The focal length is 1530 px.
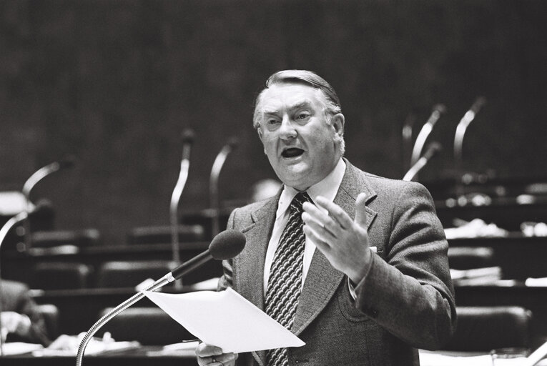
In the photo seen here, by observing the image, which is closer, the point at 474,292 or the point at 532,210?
the point at 474,292

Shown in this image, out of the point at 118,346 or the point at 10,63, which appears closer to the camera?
the point at 118,346

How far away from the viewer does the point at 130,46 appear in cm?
2066

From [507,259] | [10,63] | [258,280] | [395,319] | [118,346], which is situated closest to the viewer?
[395,319]

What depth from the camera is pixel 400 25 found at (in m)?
21.9

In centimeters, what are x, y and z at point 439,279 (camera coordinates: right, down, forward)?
(42, 25, 389)

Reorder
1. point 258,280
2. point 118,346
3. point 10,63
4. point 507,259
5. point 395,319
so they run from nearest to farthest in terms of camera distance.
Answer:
1. point 395,319
2. point 258,280
3. point 118,346
4. point 507,259
5. point 10,63

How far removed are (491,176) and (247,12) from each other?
13.5 ft

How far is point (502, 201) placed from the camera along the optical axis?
578 inches

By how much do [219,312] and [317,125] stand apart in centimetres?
70

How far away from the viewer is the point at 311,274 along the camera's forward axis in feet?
13.4

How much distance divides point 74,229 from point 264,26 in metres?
3.94

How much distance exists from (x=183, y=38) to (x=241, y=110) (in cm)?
128

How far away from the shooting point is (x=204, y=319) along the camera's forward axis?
3.85 m

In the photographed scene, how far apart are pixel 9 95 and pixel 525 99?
751 centimetres

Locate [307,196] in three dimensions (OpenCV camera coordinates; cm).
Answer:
(10, 4, 441)

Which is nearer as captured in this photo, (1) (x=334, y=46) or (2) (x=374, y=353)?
(2) (x=374, y=353)

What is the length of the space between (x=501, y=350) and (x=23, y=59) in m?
15.4

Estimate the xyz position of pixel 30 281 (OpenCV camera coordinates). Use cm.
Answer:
(-198, 80, 1245)

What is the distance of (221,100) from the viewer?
21125 mm

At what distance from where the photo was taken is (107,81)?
2048 centimetres

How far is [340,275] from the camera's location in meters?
4.05

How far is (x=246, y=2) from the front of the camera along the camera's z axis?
21.3m
